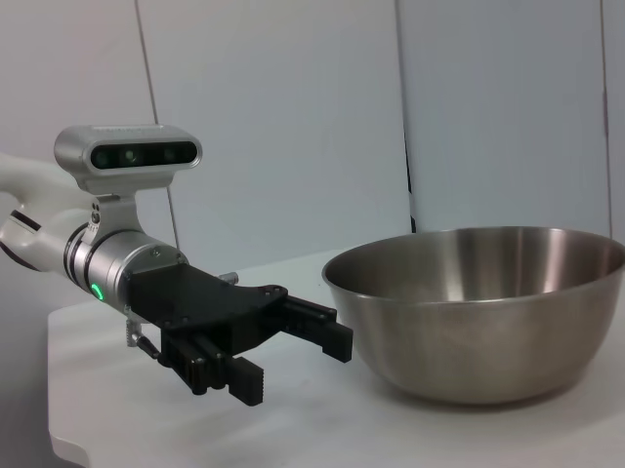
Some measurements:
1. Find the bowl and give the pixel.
(483, 310)
